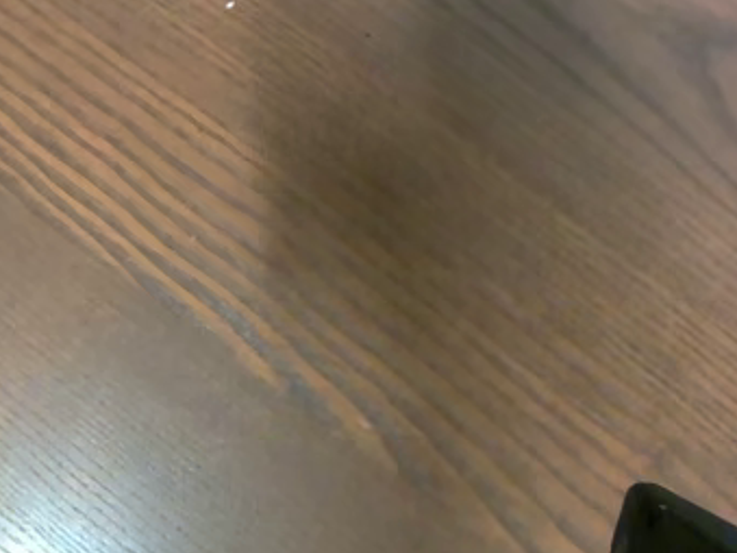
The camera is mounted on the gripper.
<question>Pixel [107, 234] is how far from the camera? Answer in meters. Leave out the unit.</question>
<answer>0.294</answer>
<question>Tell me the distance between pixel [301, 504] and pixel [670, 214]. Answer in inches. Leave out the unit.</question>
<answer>8.5</answer>
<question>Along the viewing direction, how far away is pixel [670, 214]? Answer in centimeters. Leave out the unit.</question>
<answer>35.3</answer>
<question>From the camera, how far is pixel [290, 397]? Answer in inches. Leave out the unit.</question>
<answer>11.9</answer>
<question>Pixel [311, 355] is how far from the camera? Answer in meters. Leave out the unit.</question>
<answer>0.307</answer>
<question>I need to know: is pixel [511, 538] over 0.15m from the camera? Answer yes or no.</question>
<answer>yes</answer>
